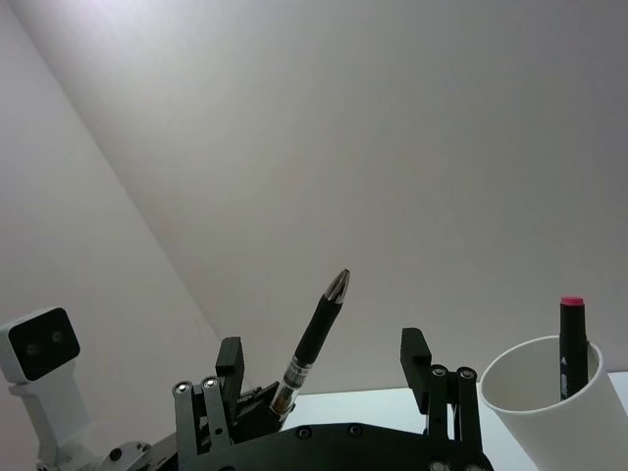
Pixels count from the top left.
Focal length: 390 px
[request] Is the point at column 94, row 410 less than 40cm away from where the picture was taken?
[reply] No
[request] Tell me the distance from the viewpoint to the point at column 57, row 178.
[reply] Roughly 75.2cm
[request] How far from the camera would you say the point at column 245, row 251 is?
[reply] Roughly 69.3cm
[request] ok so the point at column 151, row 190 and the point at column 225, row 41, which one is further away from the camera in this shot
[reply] The point at column 151, row 190
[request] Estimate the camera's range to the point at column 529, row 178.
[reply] Roughly 36.4cm
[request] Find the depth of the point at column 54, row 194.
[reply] Roughly 73.9cm
